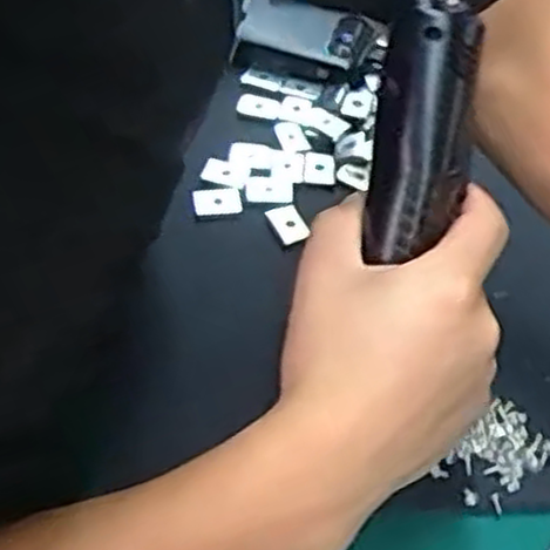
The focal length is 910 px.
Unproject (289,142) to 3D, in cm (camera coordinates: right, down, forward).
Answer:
(0.9, -8.8, 59.6)

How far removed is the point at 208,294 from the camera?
20.87 inches

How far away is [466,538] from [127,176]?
0.768ft

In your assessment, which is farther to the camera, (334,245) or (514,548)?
(514,548)

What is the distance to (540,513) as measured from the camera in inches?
17.01

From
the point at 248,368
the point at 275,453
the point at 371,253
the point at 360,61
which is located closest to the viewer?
the point at 275,453

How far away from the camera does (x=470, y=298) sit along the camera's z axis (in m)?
0.346

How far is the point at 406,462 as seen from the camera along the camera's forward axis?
0.344 metres

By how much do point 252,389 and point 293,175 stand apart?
0.487 ft

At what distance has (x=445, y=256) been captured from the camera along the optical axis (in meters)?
0.354

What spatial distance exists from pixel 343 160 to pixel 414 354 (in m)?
0.264

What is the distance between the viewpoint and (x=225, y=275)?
0.537 metres

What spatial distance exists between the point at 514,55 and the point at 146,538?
0.825ft

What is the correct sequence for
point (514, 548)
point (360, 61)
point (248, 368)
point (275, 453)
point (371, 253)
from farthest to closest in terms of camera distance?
point (360, 61), point (248, 368), point (514, 548), point (371, 253), point (275, 453)

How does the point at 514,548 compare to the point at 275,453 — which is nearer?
the point at 275,453

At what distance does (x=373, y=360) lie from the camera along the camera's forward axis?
1.129 ft

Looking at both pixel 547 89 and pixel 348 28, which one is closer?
pixel 547 89

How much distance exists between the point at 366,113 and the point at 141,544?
0.374 metres

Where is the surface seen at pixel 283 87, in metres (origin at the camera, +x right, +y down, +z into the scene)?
(0.006, -0.132, 0.634)

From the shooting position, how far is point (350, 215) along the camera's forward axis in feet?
1.234

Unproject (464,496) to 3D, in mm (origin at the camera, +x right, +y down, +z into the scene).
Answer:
(90, 105, 432)

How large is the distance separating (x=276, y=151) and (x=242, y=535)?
0.309 meters

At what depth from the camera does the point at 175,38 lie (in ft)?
0.975
